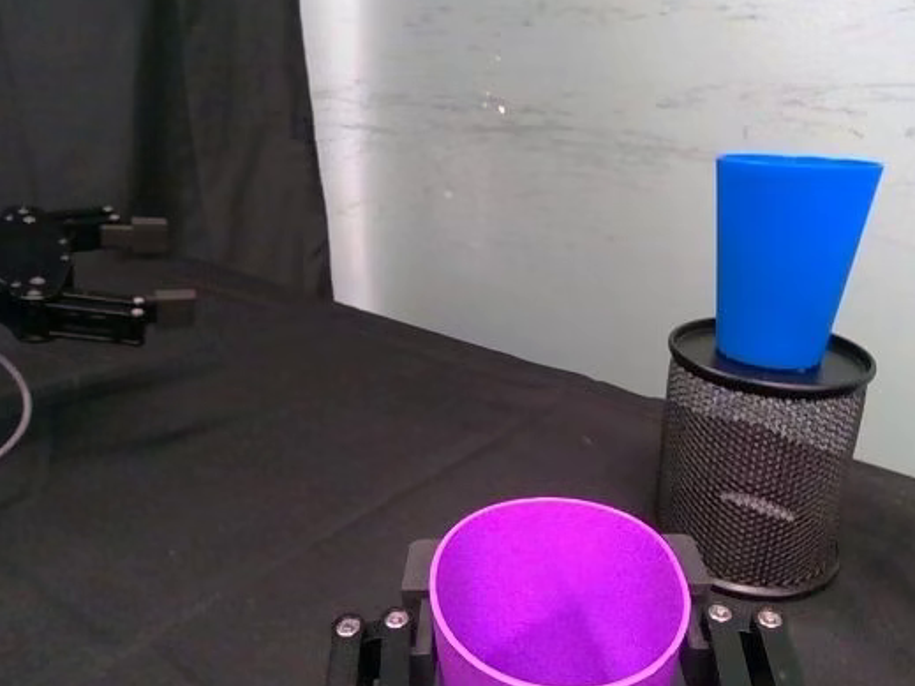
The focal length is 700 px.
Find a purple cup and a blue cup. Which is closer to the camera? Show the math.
Purple cup: at (557, 593), depth ≈ 16.8 cm
Blue cup: at (792, 214), depth ≈ 25.6 cm
Depths: 16.8 < 25.6
Closer to the camera: purple cup
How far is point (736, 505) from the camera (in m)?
0.283
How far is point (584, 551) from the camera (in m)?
0.164
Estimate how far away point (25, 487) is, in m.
0.352
